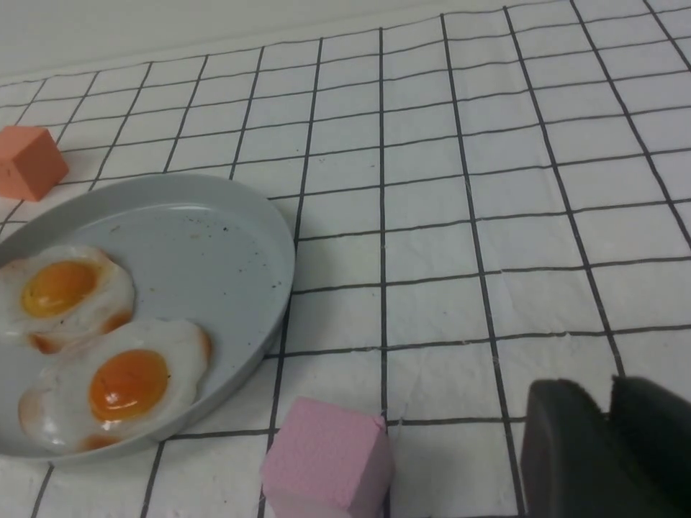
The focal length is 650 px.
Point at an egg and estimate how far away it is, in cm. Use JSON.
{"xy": [116, 387], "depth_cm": 29.5}
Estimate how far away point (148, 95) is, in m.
0.513
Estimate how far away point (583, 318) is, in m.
0.286
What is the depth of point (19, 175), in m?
0.420
